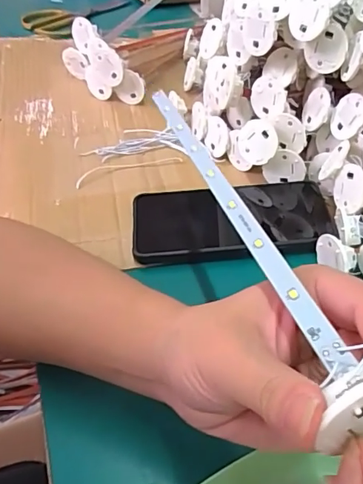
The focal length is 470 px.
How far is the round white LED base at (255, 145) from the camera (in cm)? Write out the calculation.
Edges: (257, 119), (257, 165)
Physical size ≈ 4.2 cm
Size in the image = 165 − 119 = 46 px
Distance = focal length × physical size / size in the image = 470 × 4.2 / 46 = 42.9 cm
